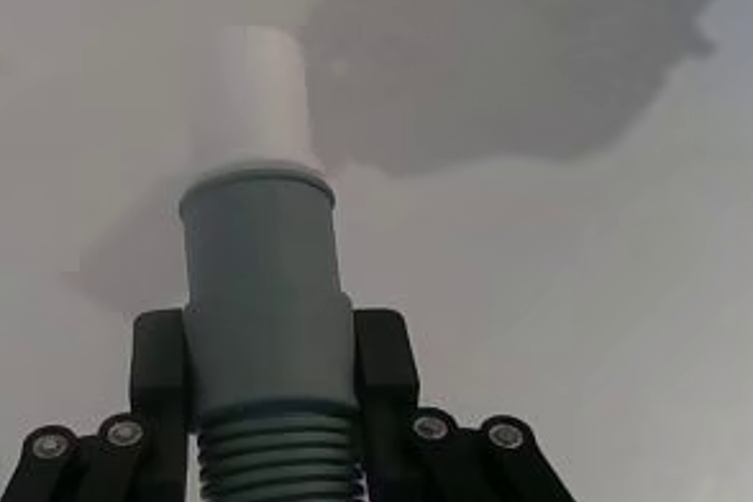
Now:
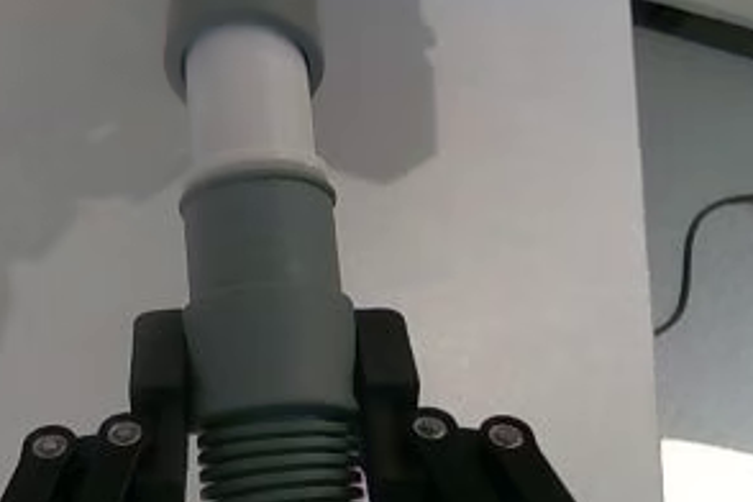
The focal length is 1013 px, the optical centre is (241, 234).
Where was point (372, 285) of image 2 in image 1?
[680, 357]
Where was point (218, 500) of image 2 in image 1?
on the gripper
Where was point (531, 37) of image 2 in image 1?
out of view
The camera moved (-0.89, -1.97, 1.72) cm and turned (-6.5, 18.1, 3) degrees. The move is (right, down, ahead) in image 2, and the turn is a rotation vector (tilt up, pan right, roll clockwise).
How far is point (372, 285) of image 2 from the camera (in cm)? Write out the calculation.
Same point in image 1: (680, 357)
Lens distortion: small
Without the rotation = (680, 357) rotated by (6.5, -18.1, -3) degrees = (336, 222)
Parallax in y = 222 - 285 = -63 px
Pixels from centre = 222 - 234 = -12 px
Depth = (focal length * move down - pixels from centre * move ahead) / parallax = (1013 * (-1.97) - (-12) * 1.72) / (-63) = (-1995.61 - (-20.64)) / (-63) = -1974.97 / (-63) = 31.3 cm
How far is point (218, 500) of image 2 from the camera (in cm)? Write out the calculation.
Same point in image 1: it moves with the camera, so can't triangulate
Depth ≈ 15.8 cm
